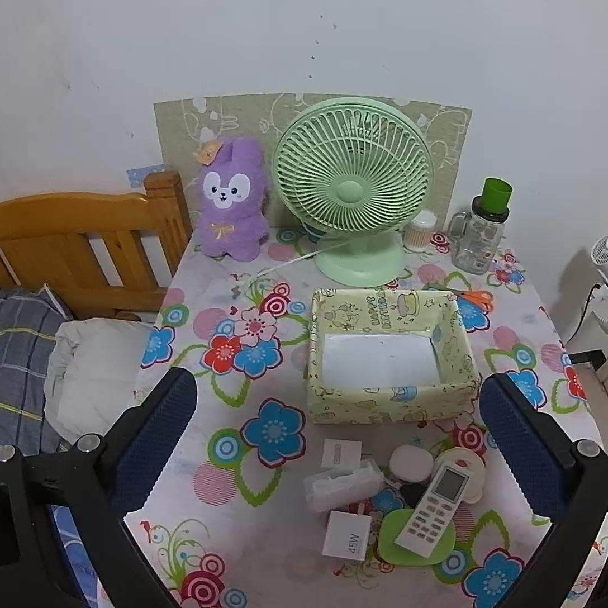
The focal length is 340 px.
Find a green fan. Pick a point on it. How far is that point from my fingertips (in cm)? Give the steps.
Where the fingertips would meet: at (335, 361), depth ~ 13.1 cm
Green fan: at (352, 165), depth ~ 40.2 cm
Forward = object depth - fingertip depth = 40.2 - 13.1 = 27.1 cm
Right of the fingertips ~ 2.0 cm
Down from the fingertips ~ -16.5 cm
Total distance = sqrt(forward**2 + right**2 + down**2) = sqrt(27.1**2 + 2.0**2 + (-16.5)**2) = 31.8 cm
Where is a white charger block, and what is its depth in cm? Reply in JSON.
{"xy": [346, 531], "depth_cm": 29.3}
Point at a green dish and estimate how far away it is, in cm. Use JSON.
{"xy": [395, 521], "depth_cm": 31.6}
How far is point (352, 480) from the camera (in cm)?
32.4
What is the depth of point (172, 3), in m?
0.394
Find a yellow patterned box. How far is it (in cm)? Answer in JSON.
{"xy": [389, 354], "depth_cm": 49.3}
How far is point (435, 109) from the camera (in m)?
0.565
